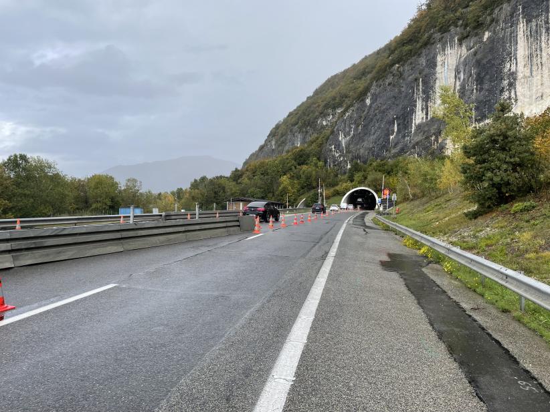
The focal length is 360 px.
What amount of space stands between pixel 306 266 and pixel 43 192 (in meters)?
82.0

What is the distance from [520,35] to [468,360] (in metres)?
84.1

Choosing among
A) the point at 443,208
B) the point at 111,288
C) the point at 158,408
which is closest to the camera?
the point at 158,408

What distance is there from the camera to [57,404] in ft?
8.41

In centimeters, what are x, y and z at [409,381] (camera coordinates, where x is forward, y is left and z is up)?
(302, -113, -148)

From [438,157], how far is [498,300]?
239ft

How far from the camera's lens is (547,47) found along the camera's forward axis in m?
61.6

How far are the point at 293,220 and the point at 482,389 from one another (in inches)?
1277

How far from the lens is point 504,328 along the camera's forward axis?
4.62 m

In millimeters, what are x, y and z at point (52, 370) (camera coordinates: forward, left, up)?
(3088, 1914, -1416)

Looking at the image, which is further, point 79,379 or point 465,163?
point 465,163

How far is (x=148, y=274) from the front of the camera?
7277 mm

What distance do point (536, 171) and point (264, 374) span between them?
16.0 m

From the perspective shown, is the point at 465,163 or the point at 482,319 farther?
the point at 465,163

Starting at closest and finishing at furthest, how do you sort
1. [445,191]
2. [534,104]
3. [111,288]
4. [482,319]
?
[482,319] < [111,288] < [445,191] < [534,104]

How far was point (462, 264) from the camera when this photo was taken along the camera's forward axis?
315 inches

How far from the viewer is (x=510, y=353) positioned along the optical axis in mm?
3748

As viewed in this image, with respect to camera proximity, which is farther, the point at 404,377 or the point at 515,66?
the point at 515,66

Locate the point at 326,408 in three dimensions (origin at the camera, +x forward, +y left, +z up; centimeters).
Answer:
(257, -37, -145)

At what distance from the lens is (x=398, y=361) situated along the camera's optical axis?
3416mm

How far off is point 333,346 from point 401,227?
15.3 meters

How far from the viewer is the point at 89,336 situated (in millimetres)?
3863

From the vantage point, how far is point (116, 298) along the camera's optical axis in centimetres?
545
